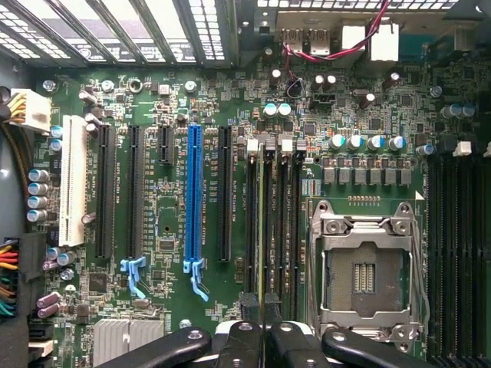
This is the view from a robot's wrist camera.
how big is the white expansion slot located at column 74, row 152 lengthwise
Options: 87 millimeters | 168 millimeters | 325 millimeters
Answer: 87 millimeters
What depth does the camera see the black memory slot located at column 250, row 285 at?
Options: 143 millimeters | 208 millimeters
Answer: 208 millimeters
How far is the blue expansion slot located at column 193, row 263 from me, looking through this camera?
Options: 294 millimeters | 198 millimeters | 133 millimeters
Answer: 198 millimeters
